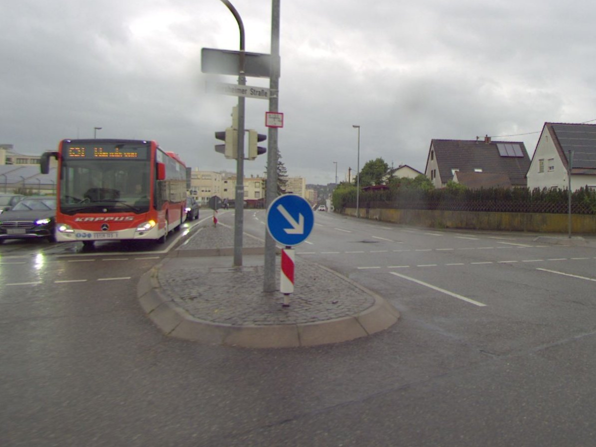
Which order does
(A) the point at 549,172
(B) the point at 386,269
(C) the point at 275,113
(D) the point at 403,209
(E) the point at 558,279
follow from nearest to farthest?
1. (C) the point at 275,113
2. (E) the point at 558,279
3. (B) the point at 386,269
4. (D) the point at 403,209
5. (A) the point at 549,172

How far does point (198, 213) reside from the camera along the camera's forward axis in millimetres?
34662

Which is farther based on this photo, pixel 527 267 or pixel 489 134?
pixel 489 134

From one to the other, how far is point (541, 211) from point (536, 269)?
1620 cm

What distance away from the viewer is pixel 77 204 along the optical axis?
13.3m

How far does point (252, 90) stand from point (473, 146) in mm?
64238

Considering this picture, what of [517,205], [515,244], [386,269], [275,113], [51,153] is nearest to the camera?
[275,113]

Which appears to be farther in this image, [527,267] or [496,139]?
[496,139]

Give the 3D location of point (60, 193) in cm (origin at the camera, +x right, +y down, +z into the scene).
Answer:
(-622, -78, 1348)

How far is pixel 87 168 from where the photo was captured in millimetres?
16553

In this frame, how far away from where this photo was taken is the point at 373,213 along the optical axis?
39.6 m

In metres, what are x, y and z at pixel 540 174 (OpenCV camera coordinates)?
(23.89, -4.68, 47.32)

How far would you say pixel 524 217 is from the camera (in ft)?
80.4

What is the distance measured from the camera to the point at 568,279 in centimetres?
828

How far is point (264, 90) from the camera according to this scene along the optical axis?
6.71m

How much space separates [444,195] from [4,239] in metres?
21.9

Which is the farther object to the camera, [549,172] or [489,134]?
[489,134]

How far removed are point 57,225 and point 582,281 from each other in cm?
1218

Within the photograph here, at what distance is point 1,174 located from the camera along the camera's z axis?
34.7 meters

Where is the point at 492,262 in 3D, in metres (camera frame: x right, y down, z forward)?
(4.24, 0.80, 10.61)

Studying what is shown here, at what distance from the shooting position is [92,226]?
43.6 ft

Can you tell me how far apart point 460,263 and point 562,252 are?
13.5 feet

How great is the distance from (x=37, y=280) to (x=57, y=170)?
525 cm
